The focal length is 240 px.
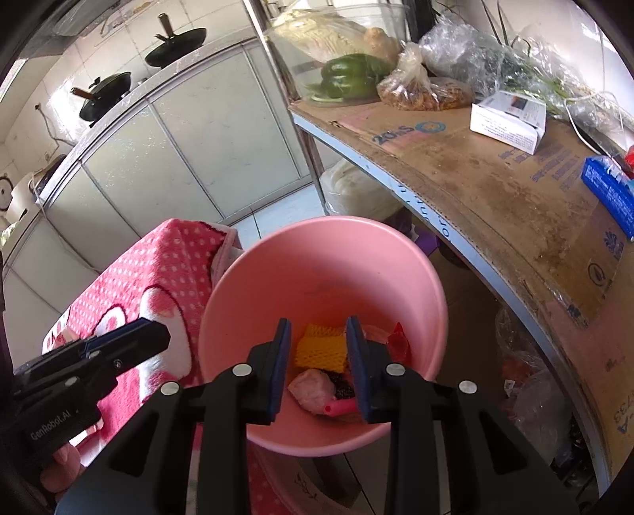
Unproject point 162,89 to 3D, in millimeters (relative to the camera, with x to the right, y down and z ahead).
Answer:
(-551, -612, 570)

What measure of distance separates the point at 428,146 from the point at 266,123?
0.842 m

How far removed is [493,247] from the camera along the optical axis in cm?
11.4

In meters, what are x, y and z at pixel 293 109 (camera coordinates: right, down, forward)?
(-0.045, -0.283, 0.388)

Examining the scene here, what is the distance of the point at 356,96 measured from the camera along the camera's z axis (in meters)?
0.290

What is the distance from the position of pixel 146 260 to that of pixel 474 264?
0.353m

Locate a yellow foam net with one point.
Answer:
(317, 346)

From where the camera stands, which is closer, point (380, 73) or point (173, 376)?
point (173, 376)

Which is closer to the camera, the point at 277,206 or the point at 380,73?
the point at 380,73

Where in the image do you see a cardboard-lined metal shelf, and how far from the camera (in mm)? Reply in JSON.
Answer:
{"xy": [495, 178], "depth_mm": 134}

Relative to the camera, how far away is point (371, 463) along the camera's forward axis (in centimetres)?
38.9

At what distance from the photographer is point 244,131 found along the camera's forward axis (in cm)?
82.1

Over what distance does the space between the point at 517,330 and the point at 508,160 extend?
26.4cm

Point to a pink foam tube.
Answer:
(341, 406)

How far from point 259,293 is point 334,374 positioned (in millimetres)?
153

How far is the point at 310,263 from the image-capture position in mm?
297

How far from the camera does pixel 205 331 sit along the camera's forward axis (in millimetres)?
214

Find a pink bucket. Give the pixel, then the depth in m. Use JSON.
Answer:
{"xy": [254, 293], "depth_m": 0.276}

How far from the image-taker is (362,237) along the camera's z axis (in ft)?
0.816

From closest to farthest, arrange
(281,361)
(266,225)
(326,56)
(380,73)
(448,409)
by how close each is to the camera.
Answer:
(448,409)
(281,361)
(380,73)
(326,56)
(266,225)

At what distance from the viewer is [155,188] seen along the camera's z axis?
32.13 inches

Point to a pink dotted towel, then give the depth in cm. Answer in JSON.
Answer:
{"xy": [167, 269], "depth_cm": 23.6}
